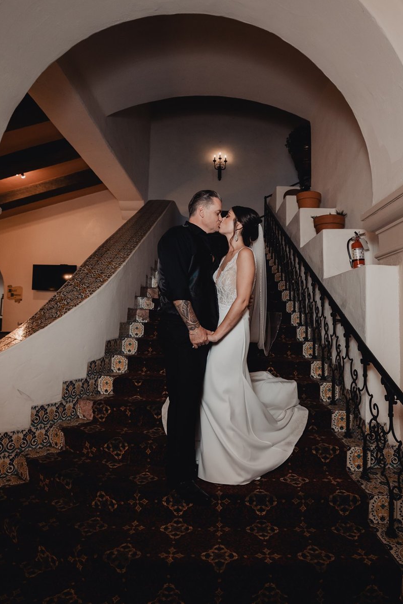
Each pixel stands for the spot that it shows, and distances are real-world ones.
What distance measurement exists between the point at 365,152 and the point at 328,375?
2.17 meters

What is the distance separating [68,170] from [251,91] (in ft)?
14.1

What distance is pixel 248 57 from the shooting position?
482cm

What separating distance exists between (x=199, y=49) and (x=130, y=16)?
162cm

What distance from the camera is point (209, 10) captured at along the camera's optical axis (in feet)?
11.2

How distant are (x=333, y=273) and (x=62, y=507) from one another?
114 inches

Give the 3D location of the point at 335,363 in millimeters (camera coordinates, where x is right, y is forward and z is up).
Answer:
(1145, 3614, -520)

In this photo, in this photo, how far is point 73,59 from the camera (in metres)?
4.40

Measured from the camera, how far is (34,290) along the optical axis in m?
8.82

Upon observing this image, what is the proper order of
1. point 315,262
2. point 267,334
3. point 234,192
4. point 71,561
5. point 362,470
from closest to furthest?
1. point 71,561
2. point 362,470
3. point 267,334
4. point 315,262
5. point 234,192

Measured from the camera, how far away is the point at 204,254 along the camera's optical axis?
8.55 feet

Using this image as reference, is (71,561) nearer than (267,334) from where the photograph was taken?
Yes

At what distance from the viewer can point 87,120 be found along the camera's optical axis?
500cm

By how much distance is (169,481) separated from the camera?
2.51 meters

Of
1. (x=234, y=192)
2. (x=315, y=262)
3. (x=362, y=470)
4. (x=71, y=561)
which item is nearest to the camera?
(x=71, y=561)

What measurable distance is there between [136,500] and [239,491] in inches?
23.2

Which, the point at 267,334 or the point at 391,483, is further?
the point at 267,334

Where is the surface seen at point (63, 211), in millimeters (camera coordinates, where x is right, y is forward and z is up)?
(-2898, 9050, 1916)

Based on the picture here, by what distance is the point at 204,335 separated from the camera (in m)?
2.47

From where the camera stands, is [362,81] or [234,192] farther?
[234,192]

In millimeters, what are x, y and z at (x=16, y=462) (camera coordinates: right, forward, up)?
(-1284, 3094, -1118)

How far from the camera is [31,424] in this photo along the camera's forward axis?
3202 millimetres

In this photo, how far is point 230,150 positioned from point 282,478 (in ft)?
25.0
